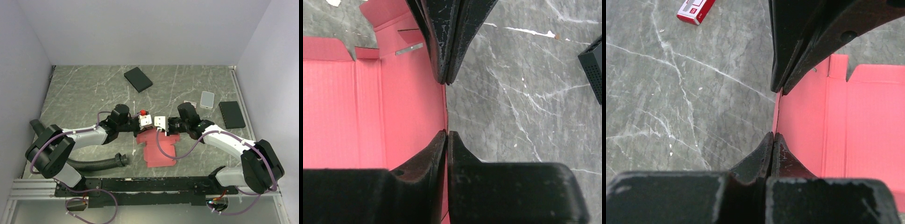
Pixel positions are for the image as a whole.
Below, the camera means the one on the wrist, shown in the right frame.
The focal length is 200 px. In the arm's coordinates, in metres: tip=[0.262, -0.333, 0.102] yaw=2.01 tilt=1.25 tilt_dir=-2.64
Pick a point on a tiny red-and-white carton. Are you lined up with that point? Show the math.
Tiny red-and-white carton: at (695, 9)
Going straight down, the gripper lands at: (792, 155)
Offset right in the image ≈ -0.149 m
Offset up in the image ≈ 0.220 m
Image right, in the arm's axes = (cos(yaw), sin(yaw)) = (cos(2.01), sin(2.01)) = (-0.425, 0.905)
Image up, in the arm's axes = (-sin(yaw), cos(yaw)) = (-0.905, -0.425)
Move = offset right × image right + offset up × image up = -0.149 × (-0.425, 0.905) + 0.220 × (-0.905, -0.425) = (-0.136, -0.228) m
Goal = tip + move = (0.262, -0.333) + (-0.136, -0.228) = (0.126, -0.561) m
Length of the move = √((-0.136)² + (-0.228)²) = 0.265 m
Lined up (within 0.02 m)? 0.265 ≥ 0.02, so no
